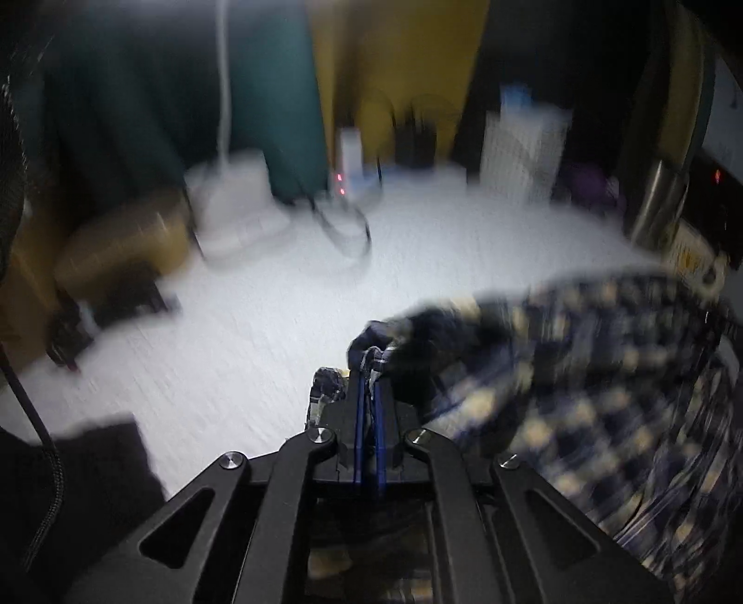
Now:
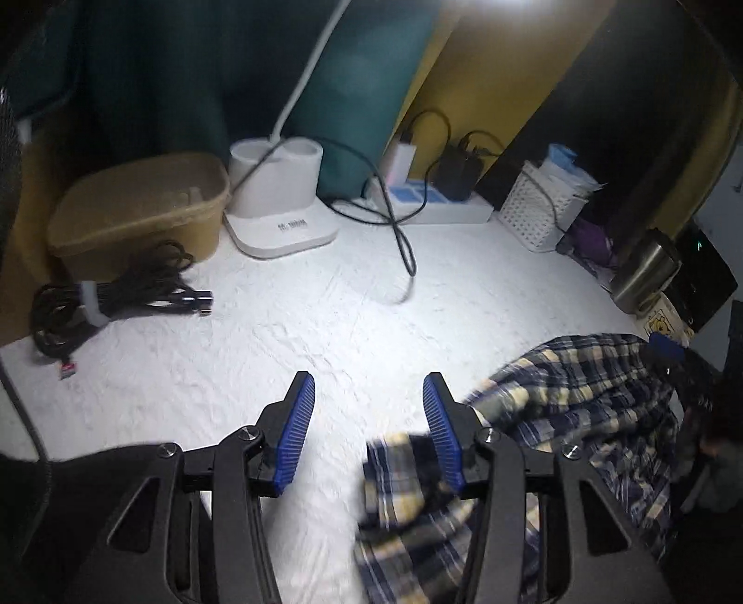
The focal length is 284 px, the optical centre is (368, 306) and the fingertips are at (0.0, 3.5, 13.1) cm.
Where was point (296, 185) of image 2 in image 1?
[247, 195]
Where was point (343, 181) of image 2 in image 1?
[295, 181]
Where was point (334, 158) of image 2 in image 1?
[282, 164]
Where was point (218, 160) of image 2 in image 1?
[179, 190]
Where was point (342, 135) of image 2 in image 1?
[278, 144]
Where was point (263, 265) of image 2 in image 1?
[224, 266]
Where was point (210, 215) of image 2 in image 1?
[173, 235]
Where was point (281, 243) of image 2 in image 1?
[236, 245]
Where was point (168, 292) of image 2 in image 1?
[144, 302]
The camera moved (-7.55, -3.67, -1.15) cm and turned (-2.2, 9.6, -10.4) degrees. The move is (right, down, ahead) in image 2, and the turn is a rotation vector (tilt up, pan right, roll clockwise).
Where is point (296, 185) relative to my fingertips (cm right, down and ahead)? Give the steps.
Match in image 1: (247, 195)
Lens distortion: too large to triangulate
Depth by eye ≈ 24.2 cm
Right of the camera ≈ -6.7 cm
Down from the camera ≈ -11.3 cm
Offset = (right, down, depth) − fingertips = (-6.7, -11.3, 24.2) − (0.0, 3.5, 13.1) = (-6.7, -14.8, 11.1) cm
Would the fingertips close on that exact spot? no
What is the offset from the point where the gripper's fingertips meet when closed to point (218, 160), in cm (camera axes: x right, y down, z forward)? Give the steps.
Match in image 1: (179, 190)
Lens distortion: too large to triangulate
Depth by eye ≈ 20.1 cm
Right of the camera ≈ -13.2 cm
Down from the camera ≈ -12.9 cm
Offset = (right, down, depth) − fingertips = (-13.2, -12.9, 20.1) − (0.0, 3.5, 13.1) = (-13.2, -16.4, 7.0) cm
Would the fingertips close on that exact spot? no
